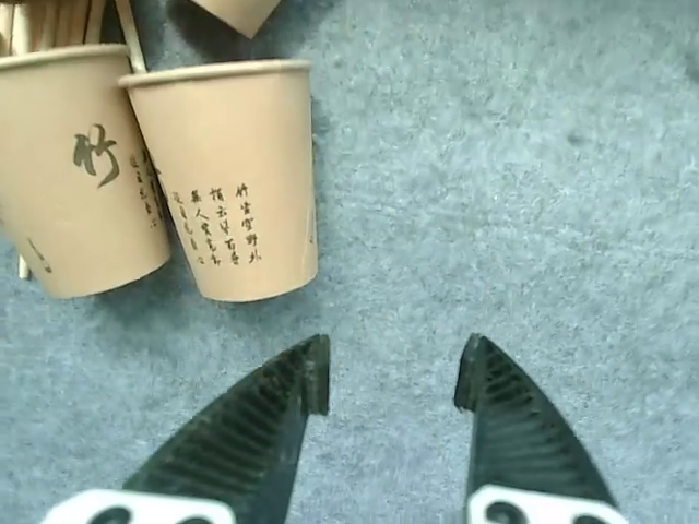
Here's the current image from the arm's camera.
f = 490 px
**How far off is the spot at 468,212 from whoever took this picture (centimetres)? Roughly is fine. Number only.**
24

**What's farther from the viewpoint: the spot at 202,174 or the spot at 335,504?**
spot at 335,504

**please estimate depth for the spot at 69,251
(Unit: centimetres) Roughly is fine. Number only.**
18

**Please tell me the depth of the spot at 428,308 as seen from the camera. (Unit: centimetres) Roughly is fine. Number only.**
25

**Between the spot at 468,212 and the spot at 202,174, what's the distance (centimetres)? Roughly is fine. Number only.**
13

**The spot at 338,88 — depth (centimetres)? Roughly is fine. Number only.**
23

**Can you tell how far the spot at 30,484 is from the camera (centimetres)? Roughly is fine. Number only.**
26

